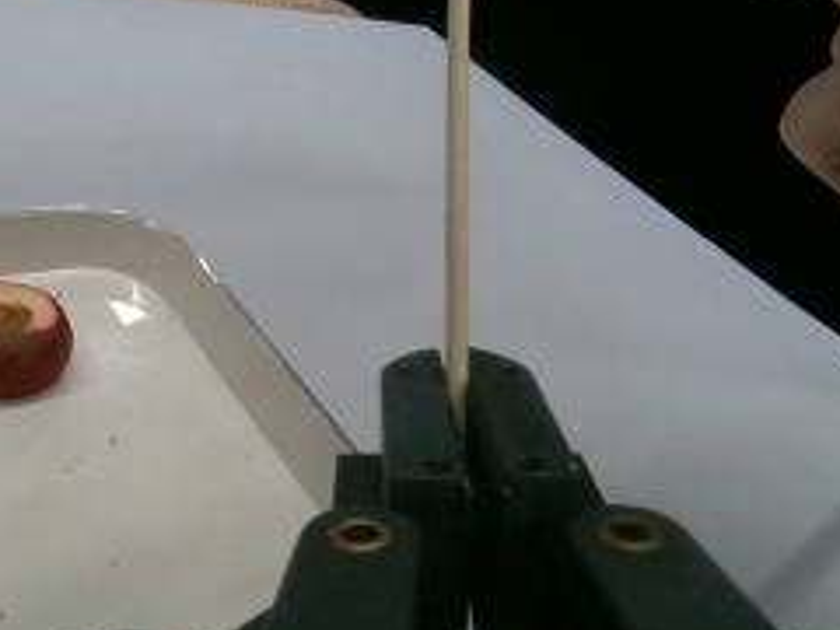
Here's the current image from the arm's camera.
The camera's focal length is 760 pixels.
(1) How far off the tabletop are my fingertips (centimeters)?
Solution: About 8.0 cm
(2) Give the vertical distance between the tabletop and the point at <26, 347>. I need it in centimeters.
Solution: About 1.8 cm
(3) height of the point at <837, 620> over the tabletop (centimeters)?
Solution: About 0.0 cm
